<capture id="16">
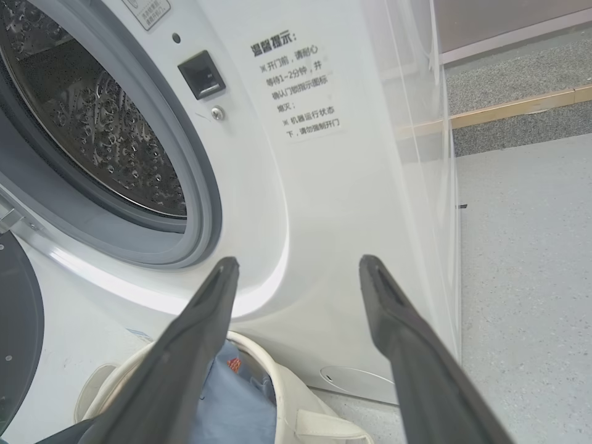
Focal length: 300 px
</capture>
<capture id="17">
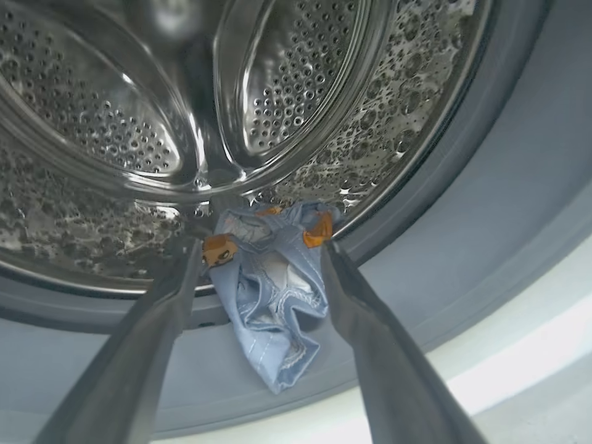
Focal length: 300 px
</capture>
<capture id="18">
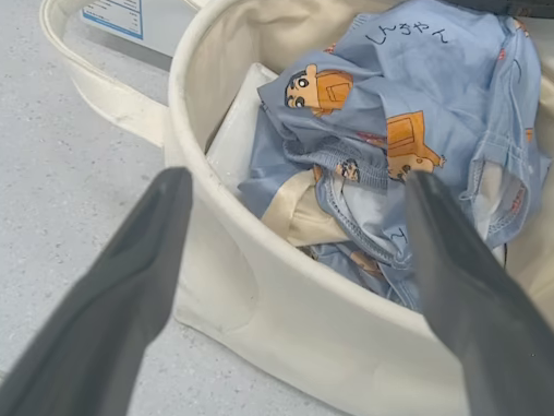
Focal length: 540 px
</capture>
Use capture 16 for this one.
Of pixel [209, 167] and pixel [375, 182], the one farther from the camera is pixel [209, 167].
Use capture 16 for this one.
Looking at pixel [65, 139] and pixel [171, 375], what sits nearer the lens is pixel [171, 375].
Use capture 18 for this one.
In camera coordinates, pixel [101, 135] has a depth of 0.55 m.
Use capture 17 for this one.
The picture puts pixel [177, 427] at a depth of 0.17 m.
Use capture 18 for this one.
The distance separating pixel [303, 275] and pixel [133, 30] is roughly 0.39 m.
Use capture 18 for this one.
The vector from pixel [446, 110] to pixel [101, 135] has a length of 0.36 m.
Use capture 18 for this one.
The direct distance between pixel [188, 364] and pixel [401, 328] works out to 0.23 m.
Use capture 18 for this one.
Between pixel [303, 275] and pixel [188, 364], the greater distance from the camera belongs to pixel [188, 364].
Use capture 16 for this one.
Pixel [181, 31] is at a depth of 0.16 m.
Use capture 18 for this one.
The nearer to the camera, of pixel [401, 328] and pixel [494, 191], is pixel [401, 328].
